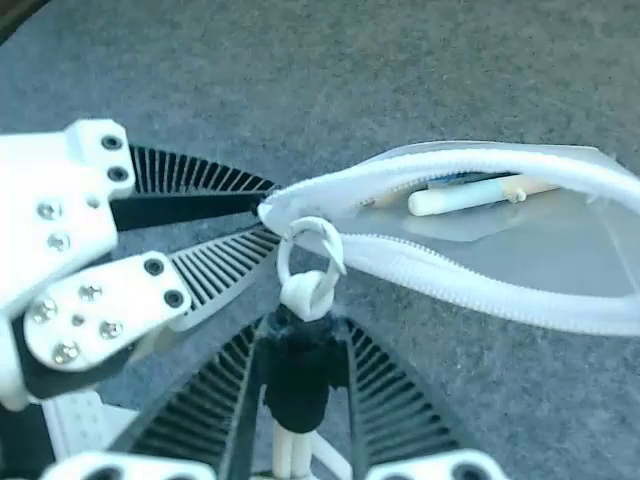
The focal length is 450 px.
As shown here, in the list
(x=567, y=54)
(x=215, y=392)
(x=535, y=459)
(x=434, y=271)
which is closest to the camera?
(x=215, y=392)

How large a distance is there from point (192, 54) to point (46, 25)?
0.796ft

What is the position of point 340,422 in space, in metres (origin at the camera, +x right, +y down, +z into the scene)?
(0.004, 0.104, 0.258)

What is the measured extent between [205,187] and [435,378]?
0.543ft

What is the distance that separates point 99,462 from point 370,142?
0.990 feet

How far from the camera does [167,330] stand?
0.136 meters

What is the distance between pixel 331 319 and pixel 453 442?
4.7cm

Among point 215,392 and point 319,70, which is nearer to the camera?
point 215,392

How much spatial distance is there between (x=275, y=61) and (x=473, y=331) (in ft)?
0.990

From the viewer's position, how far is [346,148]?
0.347 metres

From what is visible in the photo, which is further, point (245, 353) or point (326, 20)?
point (326, 20)

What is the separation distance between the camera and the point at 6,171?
12.6cm

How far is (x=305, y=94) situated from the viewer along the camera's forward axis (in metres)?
0.388

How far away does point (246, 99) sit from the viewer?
403 millimetres

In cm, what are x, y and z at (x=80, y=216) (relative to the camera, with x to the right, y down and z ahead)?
(-7.2, -0.7, 12.9)

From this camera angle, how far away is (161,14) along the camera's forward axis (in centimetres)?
50.0

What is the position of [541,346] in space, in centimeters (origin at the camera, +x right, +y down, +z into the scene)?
(11.4, 5.8, 24.8)

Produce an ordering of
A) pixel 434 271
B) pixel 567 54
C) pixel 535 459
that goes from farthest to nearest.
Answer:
pixel 567 54
pixel 535 459
pixel 434 271

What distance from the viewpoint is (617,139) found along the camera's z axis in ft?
0.985

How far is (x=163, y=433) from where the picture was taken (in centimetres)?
8.3

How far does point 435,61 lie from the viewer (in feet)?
1.225

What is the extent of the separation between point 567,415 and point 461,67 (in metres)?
0.265

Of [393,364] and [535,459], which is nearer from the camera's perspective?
[393,364]
